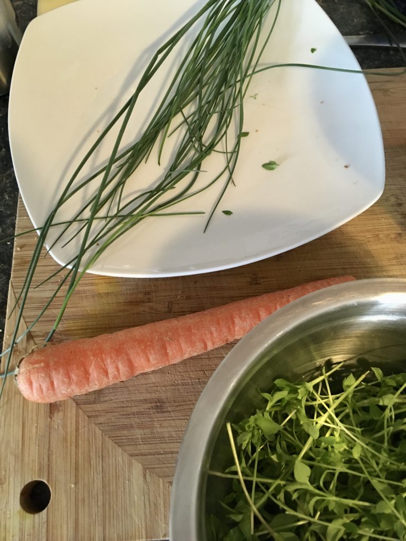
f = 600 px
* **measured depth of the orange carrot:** 37 cm
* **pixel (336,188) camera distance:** 39 cm
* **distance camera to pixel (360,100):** 41 cm
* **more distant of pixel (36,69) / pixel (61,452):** pixel (36,69)
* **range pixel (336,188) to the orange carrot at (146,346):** 16 cm
